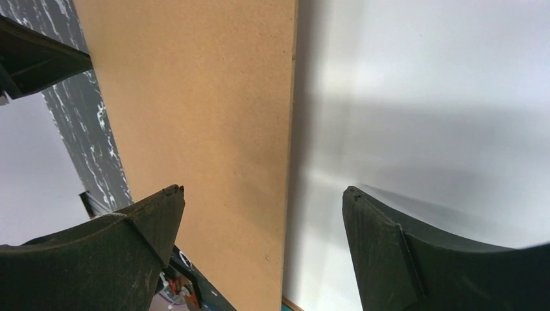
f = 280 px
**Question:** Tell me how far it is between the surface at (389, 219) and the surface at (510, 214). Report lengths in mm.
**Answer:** 72 mm or so.

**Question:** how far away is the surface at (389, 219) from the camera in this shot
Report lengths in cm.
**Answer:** Its depth is about 9.5 cm.

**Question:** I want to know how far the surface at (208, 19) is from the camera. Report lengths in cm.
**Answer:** Estimated at 17.1 cm.

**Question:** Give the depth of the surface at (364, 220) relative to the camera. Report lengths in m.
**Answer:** Around 0.112 m.

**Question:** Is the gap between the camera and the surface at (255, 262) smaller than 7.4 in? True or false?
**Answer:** false

